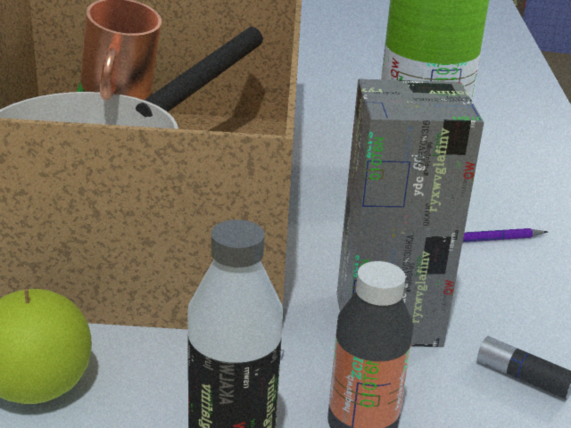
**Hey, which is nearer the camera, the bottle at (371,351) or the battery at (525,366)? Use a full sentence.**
The bottle at (371,351) and the battery at (525,366) differ in depth, and the closer of them is the bottle.

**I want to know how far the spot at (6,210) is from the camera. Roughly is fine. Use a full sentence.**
In this image, the depth of the spot at (6,210) is roughly 66 cm.

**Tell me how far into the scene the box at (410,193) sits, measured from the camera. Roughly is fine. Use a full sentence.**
The distance from the camera to the box at (410,193) comes out to 63 cm.

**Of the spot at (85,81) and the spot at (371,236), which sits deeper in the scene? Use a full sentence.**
Comparing the spot at (371,236) and the spot at (85,81), the more distant object is the spot at (85,81).

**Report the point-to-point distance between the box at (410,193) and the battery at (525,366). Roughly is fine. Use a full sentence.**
The estimated distance from the battery at (525,366) to the box at (410,193) is 16 cm.

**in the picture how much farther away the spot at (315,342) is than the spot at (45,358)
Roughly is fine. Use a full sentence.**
The range offset of the spot at (315,342) beyond the spot at (45,358) is 11 cm.

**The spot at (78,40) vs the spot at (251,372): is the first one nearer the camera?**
no

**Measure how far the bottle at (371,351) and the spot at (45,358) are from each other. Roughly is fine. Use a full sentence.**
The actual distance between the bottle at (371,351) and the spot at (45,358) is close to 21 cm.

